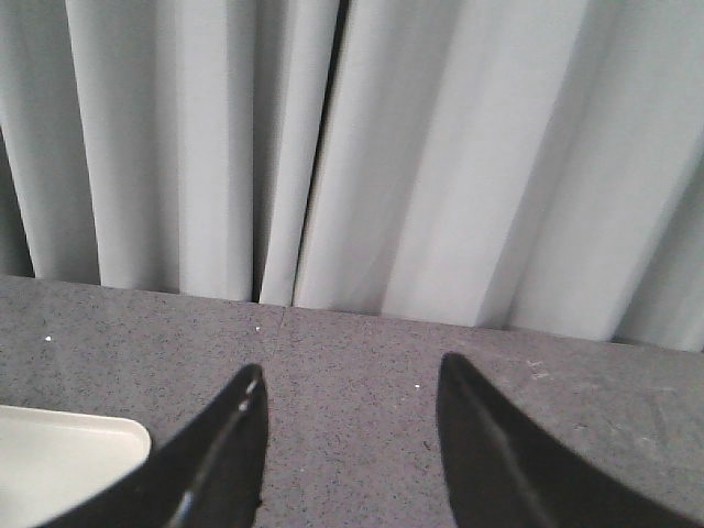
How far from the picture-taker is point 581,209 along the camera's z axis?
0.631 m

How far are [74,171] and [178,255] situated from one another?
153 mm

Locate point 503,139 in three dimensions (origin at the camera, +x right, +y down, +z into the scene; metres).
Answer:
(0.162, -0.118, 0.571)

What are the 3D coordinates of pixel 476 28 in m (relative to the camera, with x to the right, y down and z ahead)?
(0.125, -0.217, 0.530)

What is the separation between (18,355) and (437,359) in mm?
450

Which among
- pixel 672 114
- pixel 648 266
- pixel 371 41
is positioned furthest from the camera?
pixel 648 266

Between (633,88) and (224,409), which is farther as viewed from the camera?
(633,88)

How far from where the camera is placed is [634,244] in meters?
0.628

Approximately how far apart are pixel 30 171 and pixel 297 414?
40.2 cm

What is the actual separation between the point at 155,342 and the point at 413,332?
0.986 ft

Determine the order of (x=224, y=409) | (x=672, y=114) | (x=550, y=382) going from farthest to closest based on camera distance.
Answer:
1. (x=550, y=382)
2. (x=672, y=114)
3. (x=224, y=409)

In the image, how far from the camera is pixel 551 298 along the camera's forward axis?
27.49 inches

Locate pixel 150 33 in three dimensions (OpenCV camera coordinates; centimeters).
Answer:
(-19.9, -21.9, 54.9)

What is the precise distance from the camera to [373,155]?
23.06 inches

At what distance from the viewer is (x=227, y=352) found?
602mm

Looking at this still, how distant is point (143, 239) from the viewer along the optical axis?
2.182 ft

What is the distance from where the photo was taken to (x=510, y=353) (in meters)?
0.655

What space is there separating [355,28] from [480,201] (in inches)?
9.17

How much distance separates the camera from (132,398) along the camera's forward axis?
53.4 centimetres

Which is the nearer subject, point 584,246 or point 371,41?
point 371,41

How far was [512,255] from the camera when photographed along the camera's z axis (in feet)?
2.129

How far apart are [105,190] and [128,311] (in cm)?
14.3

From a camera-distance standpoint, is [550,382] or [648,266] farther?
[648,266]
